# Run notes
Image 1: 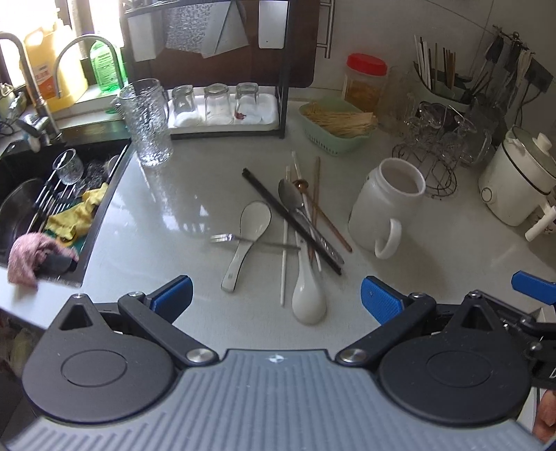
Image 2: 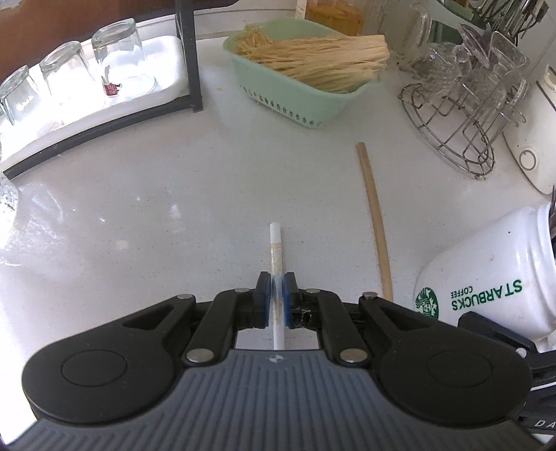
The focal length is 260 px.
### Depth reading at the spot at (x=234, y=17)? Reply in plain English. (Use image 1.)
Depth: 333 mm.

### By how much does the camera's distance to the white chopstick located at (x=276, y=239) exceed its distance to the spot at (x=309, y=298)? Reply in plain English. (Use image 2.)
The gap is 82 mm.

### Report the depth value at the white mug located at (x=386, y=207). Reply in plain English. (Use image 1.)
About 304 mm.

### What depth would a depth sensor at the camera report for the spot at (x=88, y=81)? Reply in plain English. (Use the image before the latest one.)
The depth is 597 mm.

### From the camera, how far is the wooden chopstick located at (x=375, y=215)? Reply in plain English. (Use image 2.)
It's roughly 208 mm from the lens.

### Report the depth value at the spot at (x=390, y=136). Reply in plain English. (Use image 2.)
Estimated at 253 mm.

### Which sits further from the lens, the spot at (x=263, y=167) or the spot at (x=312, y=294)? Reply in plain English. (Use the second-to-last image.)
The spot at (x=263, y=167) is deeper.

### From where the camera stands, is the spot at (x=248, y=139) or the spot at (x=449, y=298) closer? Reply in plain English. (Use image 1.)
The closer one is the spot at (x=449, y=298).

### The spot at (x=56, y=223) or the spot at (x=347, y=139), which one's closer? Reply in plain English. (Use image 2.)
The spot at (x=56, y=223) is closer to the camera.

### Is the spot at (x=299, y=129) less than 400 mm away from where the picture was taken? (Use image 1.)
no

